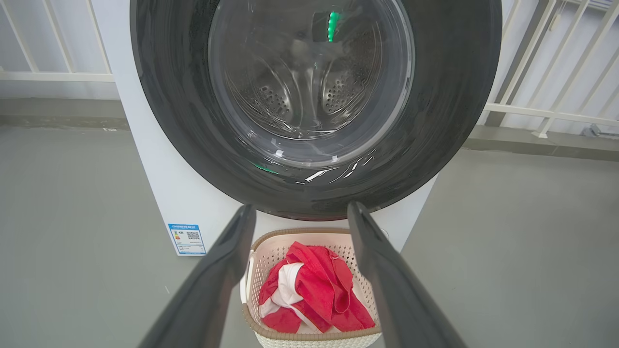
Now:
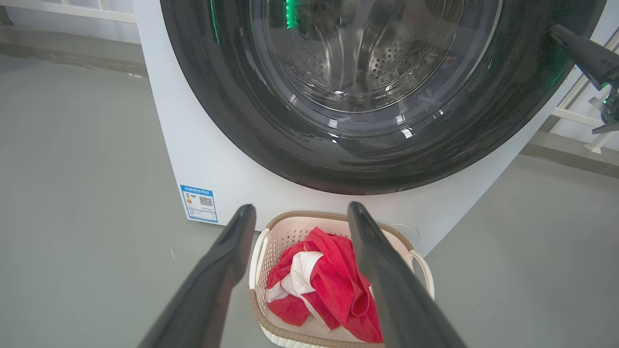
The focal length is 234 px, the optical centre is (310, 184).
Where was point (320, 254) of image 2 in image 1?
[301, 264]
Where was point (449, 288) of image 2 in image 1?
[428, 279]
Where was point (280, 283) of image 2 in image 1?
[271, 298]
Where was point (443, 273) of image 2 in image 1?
[420, 267]
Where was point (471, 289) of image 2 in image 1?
[447, 277]
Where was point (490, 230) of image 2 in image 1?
[457, 221]
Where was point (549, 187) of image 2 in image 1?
[506, 174]
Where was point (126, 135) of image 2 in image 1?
[108, 187]
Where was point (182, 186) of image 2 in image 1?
[169, 225]
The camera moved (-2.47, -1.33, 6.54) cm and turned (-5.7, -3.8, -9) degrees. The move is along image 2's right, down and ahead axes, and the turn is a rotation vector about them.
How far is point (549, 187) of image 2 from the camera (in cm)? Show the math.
Same point in image 1: (506, 174)
Lens distortion: too large to triangulate
Estimated depth ~ 114.5 cm
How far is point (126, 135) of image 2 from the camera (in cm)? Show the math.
Same point in image 1: (108, 187)
Lens distortion: too large to triangulate
Estimated depth ~ 70.3 cm
